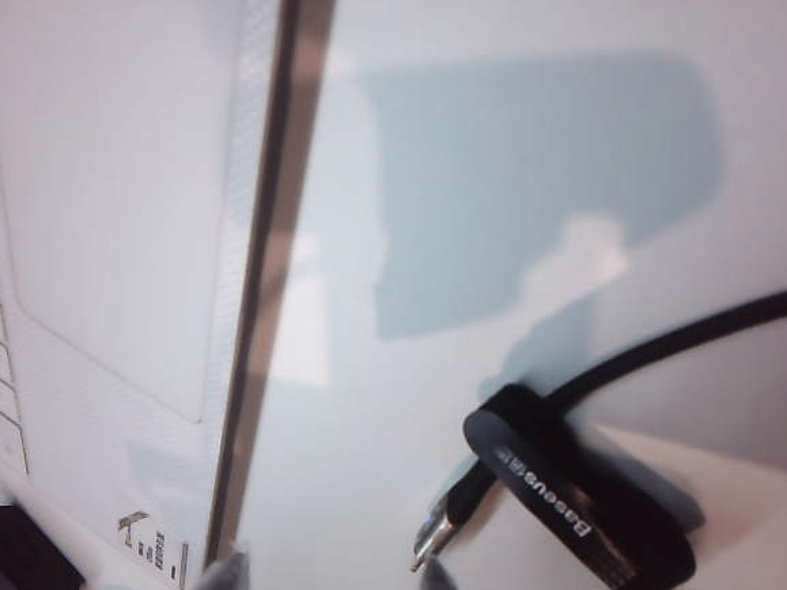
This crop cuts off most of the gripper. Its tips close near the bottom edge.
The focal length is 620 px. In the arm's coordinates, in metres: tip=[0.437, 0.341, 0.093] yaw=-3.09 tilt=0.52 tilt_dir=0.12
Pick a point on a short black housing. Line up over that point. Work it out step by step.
Short black housing: at (438, 528)
Spot straight below the gripper: (461, 398)
Error right in the image ≈ 0.002 m
Error up in the image ≈ -0.029 m
Image right, in the arm's axes = (cos(yaw), sin(yaw)) = (cos(-3.09), sin(-3.09)) = (-0.999, -0.052)
Image up, in the arm's axes = (-sin(yaw), cos(yaw)) = (0.052, -0.999)
Move = error right × image right + error up × image up = 0.002 × (-0.999, -0.052) + (-0.029) × (0.052, -0.999) = (-0.004, 0.029) m
Target = tip + move = (0.437, 0.341) + (-0.004, 0.029) = (0.433, 0.370) m
Length of the move = √((-0.004)² + 0.029²) = 0.029 m
Lined up before the move (within 0.02 m)? 0.029 ≥ 0.02, so no
